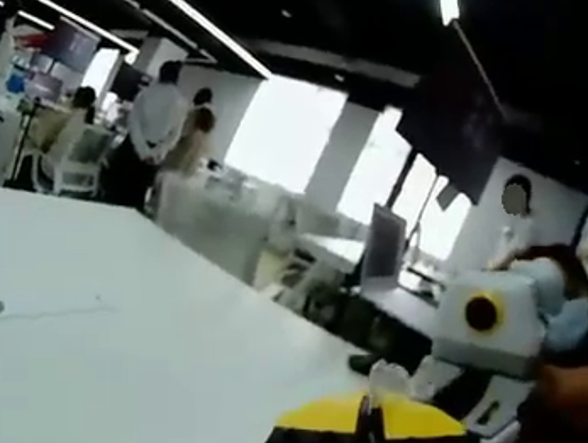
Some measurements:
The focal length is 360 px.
The camera is separated from the spot at 197,223 by 1.2 metres.
The scene depth at the spot at 248,145 is 5.0 metres.
The camera sees the spot at 124,36 at a depth of 5.0 metres.
From where the picture was taken, the spot at 424,173 is about 3.7 metres away.
As the crow flies, the spot at 116,46 to the spot at 424,173 is 5.2 metres.
In camera coordinates, the spot at 271,63 has a depth of 4.8 metres.
Between the spot at 116,46 and the spot at 204,218, the more distant from the lens is the spot at 116,46.
distance from the spot at 204,218 to the spot at 248,145 is roughly 3.9 metres
